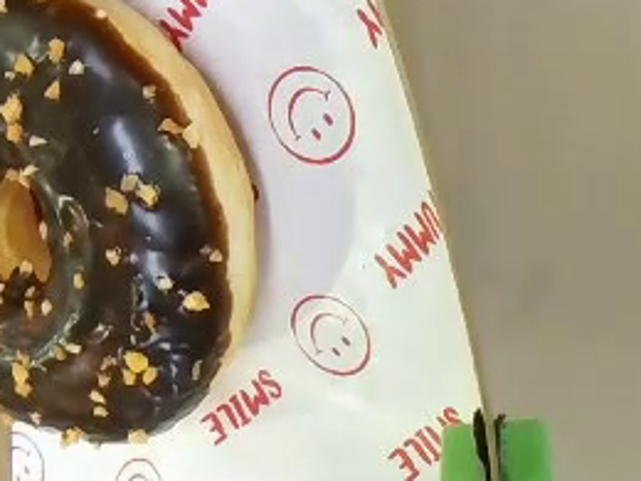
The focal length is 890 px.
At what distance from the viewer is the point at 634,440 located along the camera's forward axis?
518 millimetres

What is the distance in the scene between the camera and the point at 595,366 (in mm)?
501

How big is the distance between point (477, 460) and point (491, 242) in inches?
13.97

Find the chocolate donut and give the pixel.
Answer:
[62, 213]

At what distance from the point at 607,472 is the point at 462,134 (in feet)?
0.782

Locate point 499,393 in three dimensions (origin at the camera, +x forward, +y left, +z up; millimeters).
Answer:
(517, -105, -91)

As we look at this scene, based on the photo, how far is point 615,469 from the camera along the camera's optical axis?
0.528m

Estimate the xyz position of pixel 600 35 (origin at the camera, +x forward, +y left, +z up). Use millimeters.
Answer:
(428, -140, 104)

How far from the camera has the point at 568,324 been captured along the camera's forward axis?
49.3cm

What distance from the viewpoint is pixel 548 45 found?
43.4 centimetres

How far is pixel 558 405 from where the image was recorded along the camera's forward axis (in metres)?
0.515

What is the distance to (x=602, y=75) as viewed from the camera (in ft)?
1.429

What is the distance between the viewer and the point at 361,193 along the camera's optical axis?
0.158 meters

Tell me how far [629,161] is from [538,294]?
91 millimetres
